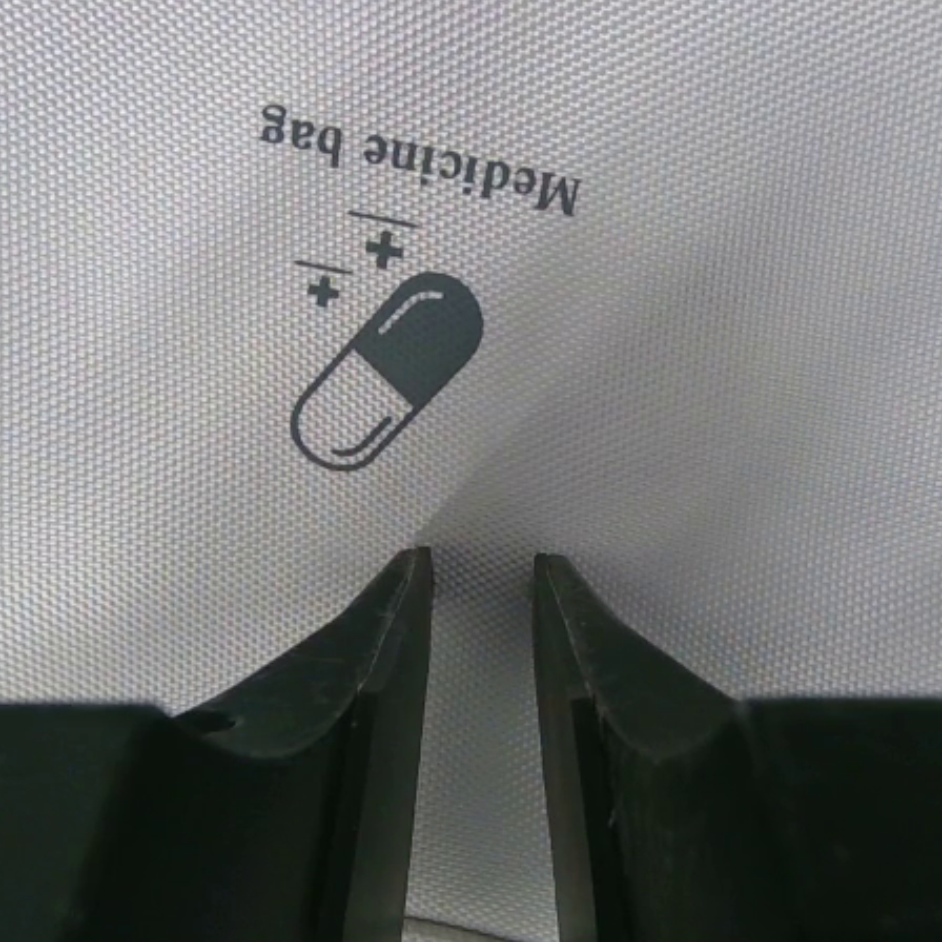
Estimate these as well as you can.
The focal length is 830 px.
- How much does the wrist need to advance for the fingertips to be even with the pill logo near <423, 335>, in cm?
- About 2.2 centimeters
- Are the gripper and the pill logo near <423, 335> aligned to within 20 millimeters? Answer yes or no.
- No
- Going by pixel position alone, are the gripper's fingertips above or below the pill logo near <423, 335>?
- Below
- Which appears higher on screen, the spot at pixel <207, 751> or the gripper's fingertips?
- The gripper's fingertips
